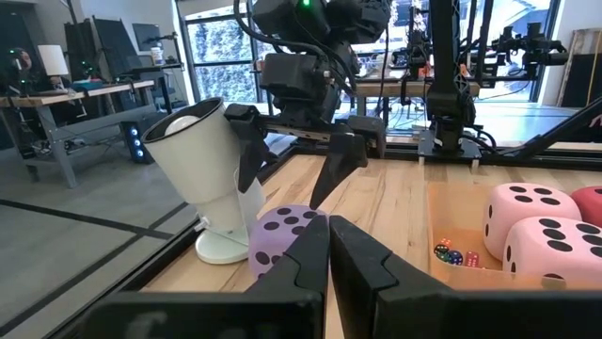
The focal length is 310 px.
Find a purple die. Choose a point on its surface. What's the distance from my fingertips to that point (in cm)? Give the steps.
Where the fingertips would meet: pixel (331, 226), depth: about 11.0 cm
Purple die: pixel (278, 227), depth: about 33.0 cm
Forward = object depth - fingertip depth = 33.0 - 11.0 = 22.0 cm
Right of the fingertips: about -3.6 cm
Down from the fingertips: about 4.0 cm
Distance = sqrt(forward^2 + right^2 + down^2) = sqrt(22.0^2 + (-3.6)^2 + 4.0^2) = 22.6 cm
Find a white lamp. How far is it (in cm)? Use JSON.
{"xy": [191, 141], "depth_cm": 32.4}
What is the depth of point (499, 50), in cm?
195.2
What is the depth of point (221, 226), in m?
0.393
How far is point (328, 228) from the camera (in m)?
0.095
